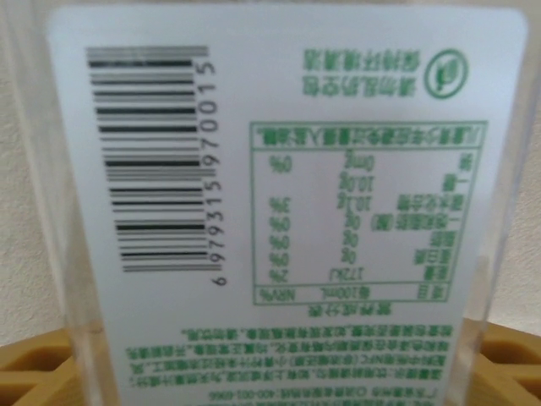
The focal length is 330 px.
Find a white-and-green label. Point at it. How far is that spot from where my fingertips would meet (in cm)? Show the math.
Where the fingertips would meet: at (269, 321), depth: about 9.4 cm
White-and-green label: at (286, 164), depth: about 4.5 cm
Forward = object depth - fingertip depth = 4.5 - 9.4 = -4.9 cm
Right of the fingertips: about 0.2 cm
Down from the fingertips: about -3.9 cm
Straight-line distance = sqrt(forward^2 + right^2 + down^2) = sqrt((-4.9)^2 + 0.2^2 + (-3.9)^2) = 6.3 cm
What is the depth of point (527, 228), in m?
0.090
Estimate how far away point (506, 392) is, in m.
0.054
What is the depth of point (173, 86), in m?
0.042
